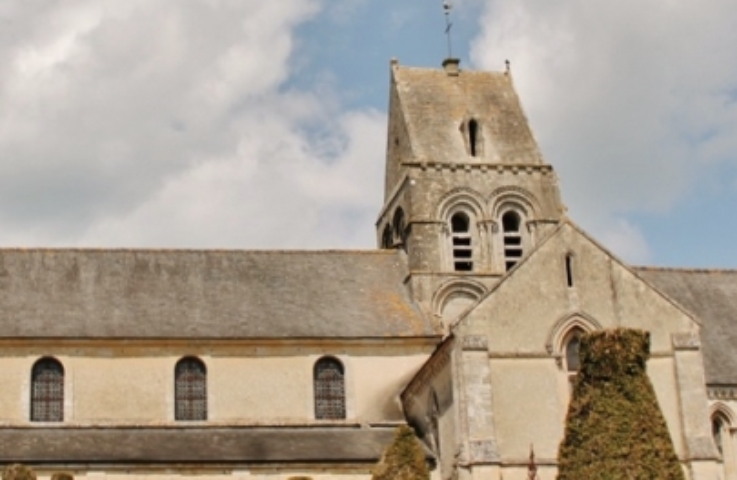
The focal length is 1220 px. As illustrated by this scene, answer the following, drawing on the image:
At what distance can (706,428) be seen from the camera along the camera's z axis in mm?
29776

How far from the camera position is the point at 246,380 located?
34.0 metres

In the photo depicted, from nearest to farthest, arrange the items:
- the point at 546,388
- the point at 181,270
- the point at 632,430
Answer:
1. the point at 632,430
2. the point at 546,388
3. the point at 181,270

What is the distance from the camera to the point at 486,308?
98.6 feet

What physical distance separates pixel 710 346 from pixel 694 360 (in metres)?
4.76

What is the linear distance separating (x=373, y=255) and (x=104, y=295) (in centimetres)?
843

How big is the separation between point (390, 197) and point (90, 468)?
47.2 feet

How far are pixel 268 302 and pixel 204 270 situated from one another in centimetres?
249

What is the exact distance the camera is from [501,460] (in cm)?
2879

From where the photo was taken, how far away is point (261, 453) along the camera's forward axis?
31.4 m

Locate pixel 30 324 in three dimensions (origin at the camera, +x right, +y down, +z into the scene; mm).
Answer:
(-9343, 2336, 33536)

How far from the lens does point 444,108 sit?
39.4m

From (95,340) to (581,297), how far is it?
13.2 metres

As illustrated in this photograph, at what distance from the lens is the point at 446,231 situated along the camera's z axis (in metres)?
37.0

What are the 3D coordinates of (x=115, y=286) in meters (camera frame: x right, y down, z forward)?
(-7.38, 1.35, 35.46)

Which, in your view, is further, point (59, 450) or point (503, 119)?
point (503, 119)

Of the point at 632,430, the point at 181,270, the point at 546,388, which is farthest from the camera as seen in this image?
the point at 181,270

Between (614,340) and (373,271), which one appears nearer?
(614,340)

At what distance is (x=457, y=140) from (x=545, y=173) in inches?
115

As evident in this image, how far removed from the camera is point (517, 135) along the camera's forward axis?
3900 centimetres

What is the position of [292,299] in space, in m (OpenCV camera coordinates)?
(-2.24, 1.73, 35.69)

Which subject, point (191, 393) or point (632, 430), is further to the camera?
point (191, 393)

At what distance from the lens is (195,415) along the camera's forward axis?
33.7 m
